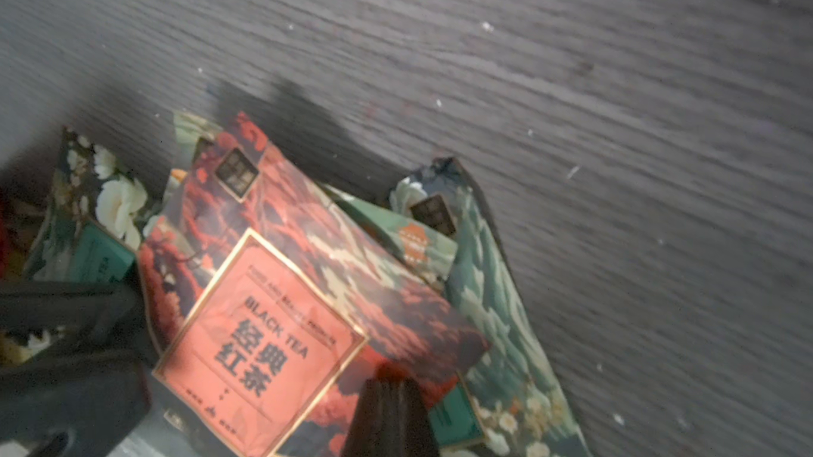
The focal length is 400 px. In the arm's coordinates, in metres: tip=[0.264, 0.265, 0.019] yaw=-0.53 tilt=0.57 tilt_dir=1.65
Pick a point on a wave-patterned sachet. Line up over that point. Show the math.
Wave-patterned sachet: at (491, 306)
Going straight down, the gripper lands at: (414, 383)
Error right in the image ≈ 0.020 m
Error up in the image ≈ 0.022 m
Image right, in the arm's axes = (cos(yaw), sin(yaw)) = (cos(-0.53), sin(-0.53)) = (0.863, -0.506)
Image up, in the arm's axes = (-sin(yaw), cos(yaw)) = (0.506, 0.863)
Move = error right × image right + error up × image up = 0.020 × (0.863, -0.506) + 0.022 × (0.506, 0.863) = (0.028, 0.009) m
New position = tip + move = (0.264, 0.265) + (0.028, 0.009) = (0.292, 0.274) m
Distance to move = √(0.028² + 0.009²) = 0.029 m
Lined up to begin with (within 0.02 m)? 0.029 ≥ 0.02, so no
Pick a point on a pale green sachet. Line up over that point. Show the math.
Pale green sachet: at (403, 236)
Going straight down, the gripper lands at: (414, 383)
Error right in the image ≈ 0.001 m
Error up in the image ≈ 0.036 m
Image right, in the arm's axes = (cos(yaw), sin(yaw)) = (cos(-0.53), sin(-0.53)) = (0.863, -0.506)
Image up, in the arm's axes = (-sin(yaw), cos(yaw)) = (0.506, 0.863)
Move = error right × image right + error up × image up = 0.001 × (0.863, -0.506) + 0.036 × (0.506, 0.863) = (0.019, 0.031) m
New position = tip + move = (0.264, 0.265) + (0.019, 0.031) = (0.283, 0.296) m
Distance to move = √(0.019² + 0.031²) = 0.036 m
Lined up to begin with (within 0.02 m)? 0.036 ≥ 0.02, so no
